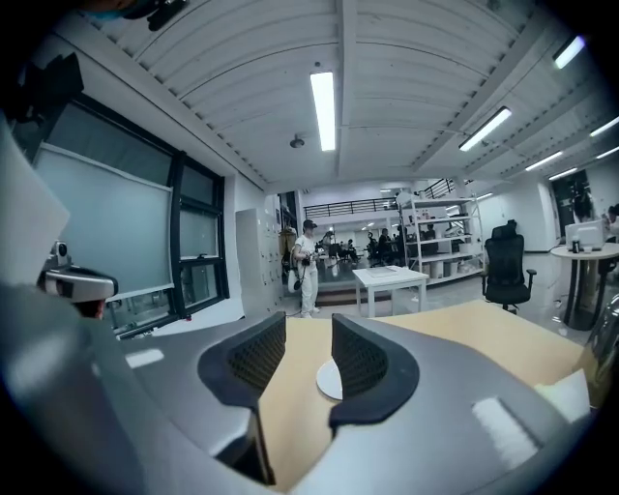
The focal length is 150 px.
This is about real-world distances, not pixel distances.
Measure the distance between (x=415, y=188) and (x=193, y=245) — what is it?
23.914ft

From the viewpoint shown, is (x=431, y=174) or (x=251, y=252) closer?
(x=251, y=252)

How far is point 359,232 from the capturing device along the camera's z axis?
4.979m

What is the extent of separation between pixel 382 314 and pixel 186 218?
318.9cm

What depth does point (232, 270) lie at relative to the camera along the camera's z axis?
223.3 cm

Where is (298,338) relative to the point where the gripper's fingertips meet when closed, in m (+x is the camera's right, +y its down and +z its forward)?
(-0.043, 0.326, 0.396)

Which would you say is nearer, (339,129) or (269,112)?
(269,112)

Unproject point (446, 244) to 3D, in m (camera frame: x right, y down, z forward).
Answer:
(3.748, 0.079, 3.193)

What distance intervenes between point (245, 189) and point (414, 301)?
12.124ft

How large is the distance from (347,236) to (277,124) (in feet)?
13.287

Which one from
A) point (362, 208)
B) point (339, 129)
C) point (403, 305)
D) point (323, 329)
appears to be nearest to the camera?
point (323, 329)

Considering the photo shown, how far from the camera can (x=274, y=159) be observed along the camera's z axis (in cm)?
252.2

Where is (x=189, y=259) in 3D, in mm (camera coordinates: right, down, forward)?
(-1614, 242, 1586)

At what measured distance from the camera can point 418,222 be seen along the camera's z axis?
2.502 m

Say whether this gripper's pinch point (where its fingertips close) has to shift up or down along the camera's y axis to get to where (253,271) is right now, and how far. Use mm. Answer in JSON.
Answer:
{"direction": "down", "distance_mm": 411}

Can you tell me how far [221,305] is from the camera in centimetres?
194.1

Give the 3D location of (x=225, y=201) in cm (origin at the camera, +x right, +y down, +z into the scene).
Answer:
(-150.2, -69.9, 230.0)

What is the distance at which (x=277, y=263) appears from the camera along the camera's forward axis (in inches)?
110.15

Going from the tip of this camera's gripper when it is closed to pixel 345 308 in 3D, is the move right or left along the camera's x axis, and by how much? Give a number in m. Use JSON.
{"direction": "right", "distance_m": 0.607}

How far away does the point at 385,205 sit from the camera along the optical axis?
4.784 m

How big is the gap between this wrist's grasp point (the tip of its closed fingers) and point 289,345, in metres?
0.488

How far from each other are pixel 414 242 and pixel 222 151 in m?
3.956

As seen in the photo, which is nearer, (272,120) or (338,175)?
(272,120)

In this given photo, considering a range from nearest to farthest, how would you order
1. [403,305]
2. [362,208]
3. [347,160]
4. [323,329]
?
[323,329]
[403,305]
[347,160]
[362,208]

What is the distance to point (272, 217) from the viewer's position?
2779 mm

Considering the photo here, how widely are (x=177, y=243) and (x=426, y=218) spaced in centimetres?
420.1

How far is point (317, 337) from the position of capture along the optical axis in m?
0.502
